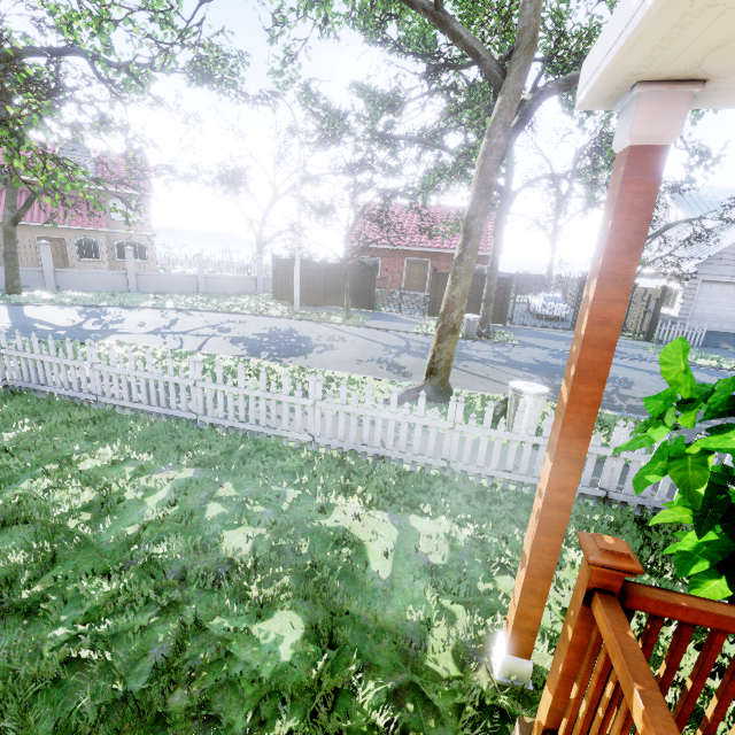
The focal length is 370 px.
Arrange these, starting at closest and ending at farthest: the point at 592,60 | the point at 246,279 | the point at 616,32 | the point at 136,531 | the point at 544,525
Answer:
the point at 616,32 < the point at 592,60 < the point at 544,525 < the point at 136,531 < the point at 246,279

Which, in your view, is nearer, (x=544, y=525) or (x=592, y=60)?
(x=592, y=60)

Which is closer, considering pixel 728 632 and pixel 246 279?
pixel 728 632

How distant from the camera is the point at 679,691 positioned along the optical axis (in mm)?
2613

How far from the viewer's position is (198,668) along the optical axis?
2.51m

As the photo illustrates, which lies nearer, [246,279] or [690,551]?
[690,551]

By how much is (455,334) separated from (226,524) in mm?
5575

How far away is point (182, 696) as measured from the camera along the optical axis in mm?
2352

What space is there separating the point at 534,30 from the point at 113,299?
19.6 metres

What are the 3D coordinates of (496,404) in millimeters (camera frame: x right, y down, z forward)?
(2498, 722, 7105)

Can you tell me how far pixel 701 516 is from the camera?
2559 millimetres

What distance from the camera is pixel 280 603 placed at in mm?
3035

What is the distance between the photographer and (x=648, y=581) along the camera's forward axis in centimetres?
354

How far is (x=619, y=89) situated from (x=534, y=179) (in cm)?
1764

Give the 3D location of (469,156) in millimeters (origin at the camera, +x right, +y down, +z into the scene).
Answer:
(2718, -5636, 9828)

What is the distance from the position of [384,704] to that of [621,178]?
3.32 meters

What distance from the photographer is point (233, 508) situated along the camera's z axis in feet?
13.5

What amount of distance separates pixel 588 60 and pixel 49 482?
5941 millimetres

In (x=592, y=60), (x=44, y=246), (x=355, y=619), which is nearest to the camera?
(x=592, y=60)

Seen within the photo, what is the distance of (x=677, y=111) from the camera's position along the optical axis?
5.16 ft

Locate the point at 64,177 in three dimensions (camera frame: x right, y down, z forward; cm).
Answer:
(-559, -351, 679)

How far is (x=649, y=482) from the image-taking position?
2426mm

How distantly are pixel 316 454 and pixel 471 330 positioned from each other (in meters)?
11.9
